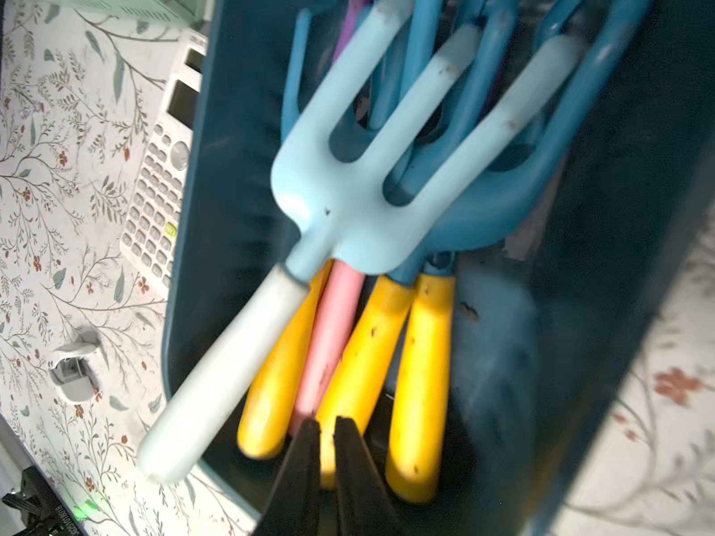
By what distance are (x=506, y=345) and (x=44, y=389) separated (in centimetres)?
49.2

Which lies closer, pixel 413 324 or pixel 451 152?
pixel 451 152

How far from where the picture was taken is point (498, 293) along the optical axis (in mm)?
152

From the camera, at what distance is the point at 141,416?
10.33 inches

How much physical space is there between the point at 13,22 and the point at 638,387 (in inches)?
23.73

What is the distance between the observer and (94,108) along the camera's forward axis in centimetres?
25.3

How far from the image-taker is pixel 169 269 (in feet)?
0.70

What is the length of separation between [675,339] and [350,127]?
0.498 ft

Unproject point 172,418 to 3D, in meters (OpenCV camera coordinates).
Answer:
(-0.069, 0.052, 0.107)

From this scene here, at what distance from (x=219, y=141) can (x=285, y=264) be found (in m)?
0.07

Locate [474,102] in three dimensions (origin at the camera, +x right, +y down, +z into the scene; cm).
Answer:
(4.1, -5.5, 11.1)

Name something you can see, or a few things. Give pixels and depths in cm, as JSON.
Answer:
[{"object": "storage box", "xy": [192, 208], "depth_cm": 13.4}, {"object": "rake", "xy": [332, 204], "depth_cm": 10.8}]

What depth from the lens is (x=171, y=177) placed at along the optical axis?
0.20 m

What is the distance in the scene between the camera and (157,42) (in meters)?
0.22

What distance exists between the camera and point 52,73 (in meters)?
0.27

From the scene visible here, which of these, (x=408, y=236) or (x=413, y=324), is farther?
(x=413, y=324)

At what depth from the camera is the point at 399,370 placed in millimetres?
143

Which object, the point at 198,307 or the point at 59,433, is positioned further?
the point at 59,433
